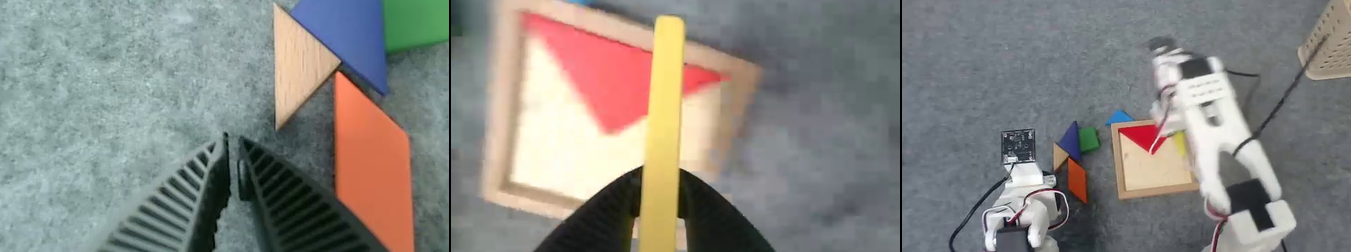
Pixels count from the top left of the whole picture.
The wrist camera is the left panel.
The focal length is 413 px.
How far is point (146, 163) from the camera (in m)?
0.14
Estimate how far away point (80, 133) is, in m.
0.14
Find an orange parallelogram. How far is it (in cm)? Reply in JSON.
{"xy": [372, 163], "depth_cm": 12.8}
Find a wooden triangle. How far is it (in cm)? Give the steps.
Location: (298, 62)
Opposite edges: (274, 67), (338, 65)
Size in pixels = sqrt((338 - 274)^2 + (67 - 65)^2) = 64 px
Real size: about 2.1 cm
Depth = focal length * real size / size in pixels = 413 * 2.1 / 64 = 13.6 cm
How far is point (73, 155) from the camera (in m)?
0.14
